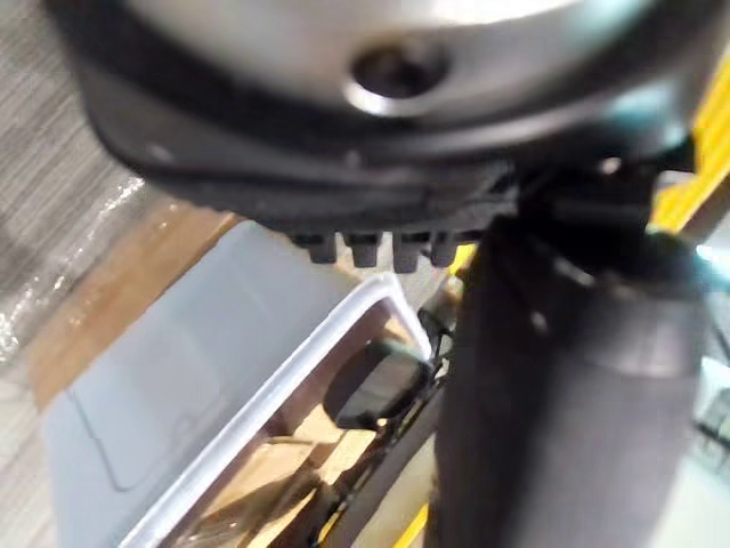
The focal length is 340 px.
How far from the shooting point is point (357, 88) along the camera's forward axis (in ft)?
0.137

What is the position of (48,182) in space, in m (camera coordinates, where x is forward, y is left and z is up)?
(0.583, 0.575, 0.195)

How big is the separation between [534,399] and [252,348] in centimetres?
44.1

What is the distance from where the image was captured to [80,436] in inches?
20.09

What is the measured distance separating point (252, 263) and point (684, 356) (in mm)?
527

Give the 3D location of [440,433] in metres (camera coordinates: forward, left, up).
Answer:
(0.064, -0.011, -0.026)

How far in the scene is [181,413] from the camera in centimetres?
44.3

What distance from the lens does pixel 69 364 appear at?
63.3cm

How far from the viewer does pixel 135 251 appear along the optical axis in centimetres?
63.5

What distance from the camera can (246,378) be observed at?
424 millimetres

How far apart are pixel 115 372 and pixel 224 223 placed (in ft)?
0.943

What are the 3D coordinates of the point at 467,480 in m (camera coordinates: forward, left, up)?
(0.055, -0.014, -0.030)

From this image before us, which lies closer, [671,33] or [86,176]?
[671,33]

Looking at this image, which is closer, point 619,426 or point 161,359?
point 619,426

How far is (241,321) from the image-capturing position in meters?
0.472

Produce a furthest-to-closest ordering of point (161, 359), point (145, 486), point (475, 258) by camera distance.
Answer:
1. point (161, 359)
2. point (145, 486)
3. point (475, 258)

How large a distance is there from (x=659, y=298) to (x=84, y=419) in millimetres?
710

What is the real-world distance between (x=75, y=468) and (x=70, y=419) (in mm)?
87

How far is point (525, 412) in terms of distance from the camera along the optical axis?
0.045 m

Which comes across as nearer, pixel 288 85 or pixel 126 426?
pixel 288 85

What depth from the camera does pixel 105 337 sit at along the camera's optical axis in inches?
23.96

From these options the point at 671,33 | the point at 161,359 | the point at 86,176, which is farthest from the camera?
the point at 86,176

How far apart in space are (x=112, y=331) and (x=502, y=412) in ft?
2.443
